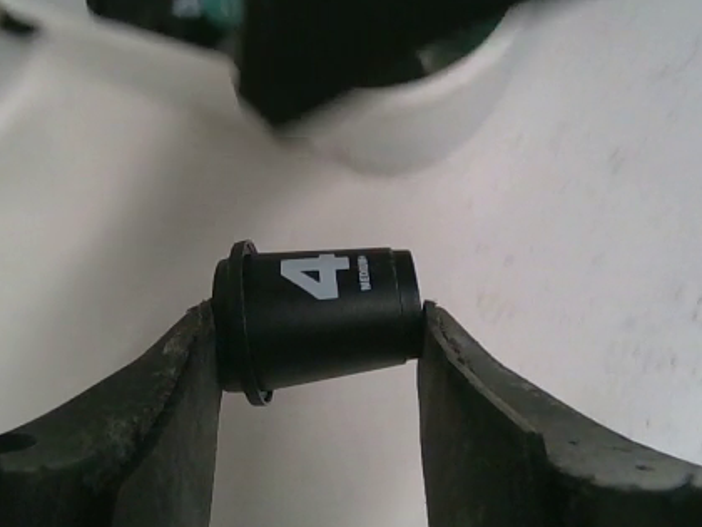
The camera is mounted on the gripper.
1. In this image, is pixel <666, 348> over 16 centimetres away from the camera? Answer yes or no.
yes
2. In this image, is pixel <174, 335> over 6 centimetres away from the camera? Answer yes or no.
yes
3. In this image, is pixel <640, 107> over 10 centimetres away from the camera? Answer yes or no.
yes
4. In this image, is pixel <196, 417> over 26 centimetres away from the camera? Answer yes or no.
no
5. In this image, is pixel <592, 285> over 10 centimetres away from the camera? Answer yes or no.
yes
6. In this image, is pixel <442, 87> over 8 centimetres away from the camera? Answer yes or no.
yes
